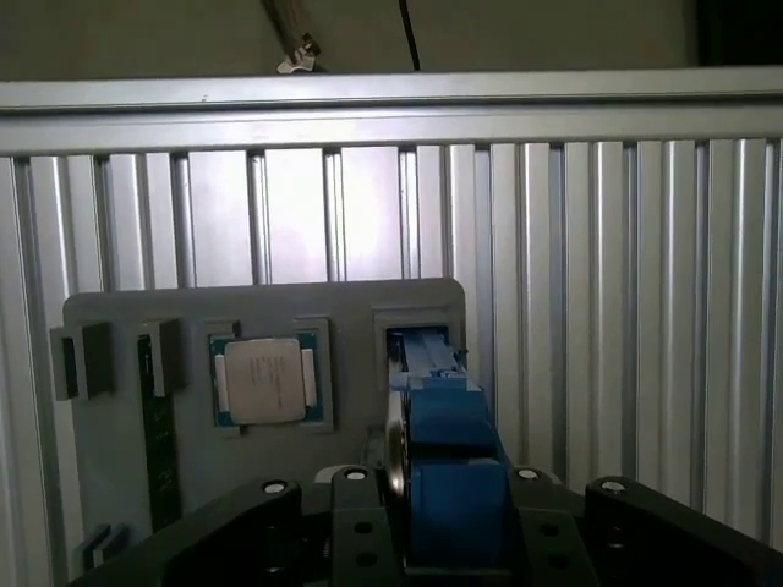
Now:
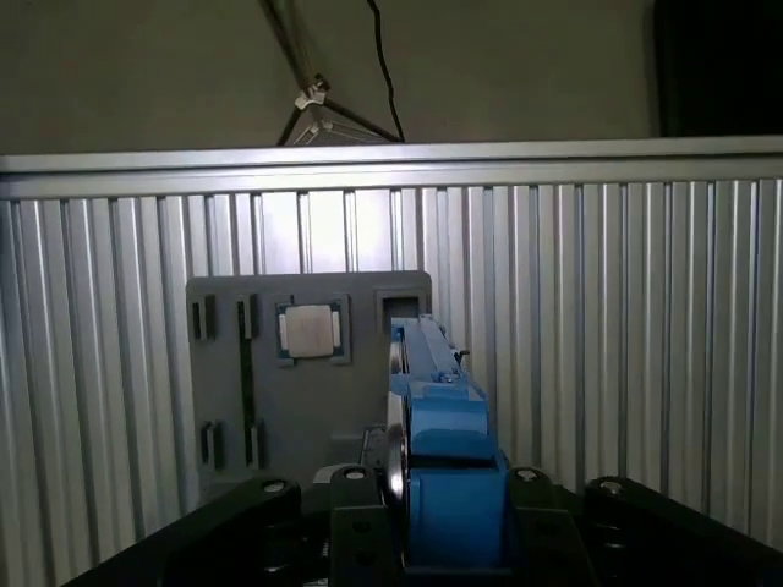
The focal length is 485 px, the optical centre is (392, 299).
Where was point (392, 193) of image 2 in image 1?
[401, 154]
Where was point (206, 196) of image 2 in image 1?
[97, 157]
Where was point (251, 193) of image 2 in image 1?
[172, 153]
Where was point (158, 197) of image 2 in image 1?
[17, 158]
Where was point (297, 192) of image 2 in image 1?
[248, 152]
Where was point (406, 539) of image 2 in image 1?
on the gripper
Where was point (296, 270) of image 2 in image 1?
[247, 279]
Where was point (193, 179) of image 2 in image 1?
[76, 129]
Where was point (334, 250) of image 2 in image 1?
[309, 244]
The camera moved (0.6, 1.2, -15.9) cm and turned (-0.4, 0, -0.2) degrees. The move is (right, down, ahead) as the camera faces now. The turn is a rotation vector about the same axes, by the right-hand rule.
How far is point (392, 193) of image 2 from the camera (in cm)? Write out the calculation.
In image 1: (401, 154)
Lens distortion: small
Without the rotation = (401, 154) rotated by (0.4, 0, 0.2) degrees = (402, 150)
Shift in y = 150 − 193 = -43 px
Pixels from centre = 150 − 299 = -149 px
Depth = (focal length × move down − pixels from centre × move ahead) ÷ shift = (485 × 1.2 − (-149) × (-15.9)) ÷ (-43) = (582 − 2369.1) ÷ (-43) = -1787.1 ÷ (-43) = 41.6 cm
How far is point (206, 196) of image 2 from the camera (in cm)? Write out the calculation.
In image 1: (97, 157)
Lens distortion: small
Without the rotation = (97, 157) rotated by (0.4, 0, 0.2) degrees = (97, 152)
Shift in x = 97 − 206 = -109 px
Pixels from centre = 97 − 392 = -295 px
Depth = (focal length × move right − pixels from centre × move ahead) ÷ shift = (485 × 0.6 − (-295) × (-15.9)) ÷ (-109) = (291 − 4690.5) ÷ (-109) = -4399.5 ÷ (-109) = 40.4 cm
